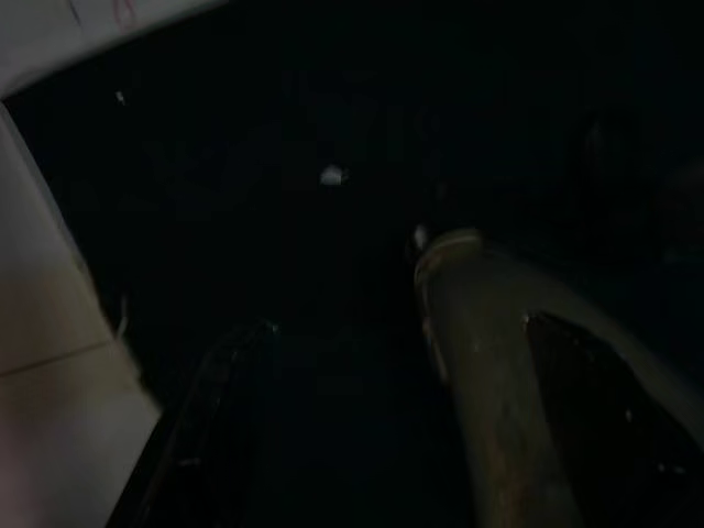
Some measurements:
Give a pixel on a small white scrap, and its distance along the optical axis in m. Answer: [333, 174], 0.539 metres
